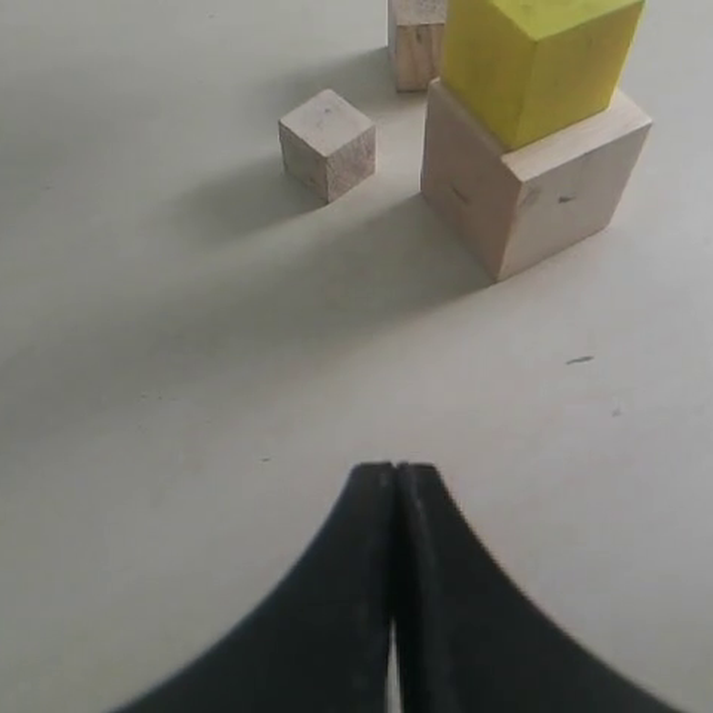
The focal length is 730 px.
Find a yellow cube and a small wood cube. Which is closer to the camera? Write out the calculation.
Yellow cube: pixel (534, 66), depth ≈ 30.5 cm
Small wood cube: pixel (329, 140), depth ≈ 40.5 cm
Compare the depths: 30.5 < 40.5
Closer: yellow cube
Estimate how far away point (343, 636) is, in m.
0.070
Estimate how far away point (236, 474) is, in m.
0.340
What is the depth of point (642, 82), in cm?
49.5
